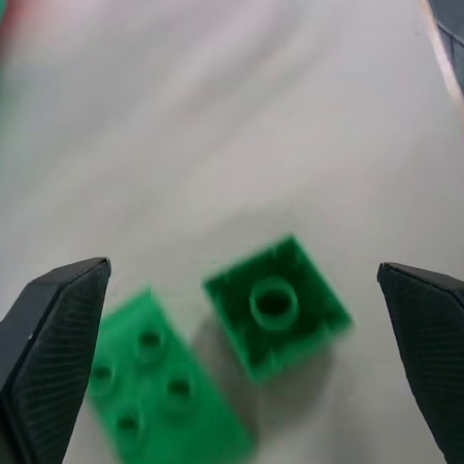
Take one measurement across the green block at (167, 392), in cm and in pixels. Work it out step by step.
True size ≈ 3.1 cm
Edges: (108, 433), (202, 369)
Apparent size = √((202 - 108)² + (433 - 369)²) = 114 px
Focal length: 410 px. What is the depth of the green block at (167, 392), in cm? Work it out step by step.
Distance = focal length · true size / apparent size = 410 · 3.1 / 114 = 11.1 cm
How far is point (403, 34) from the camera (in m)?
0.176
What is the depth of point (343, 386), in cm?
11.2
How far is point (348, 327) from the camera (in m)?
0.110
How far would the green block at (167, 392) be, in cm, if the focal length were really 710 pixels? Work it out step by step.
Distance = focal length · true size / apparent size = 710 · 3.1 / 114 = 19.3 cm
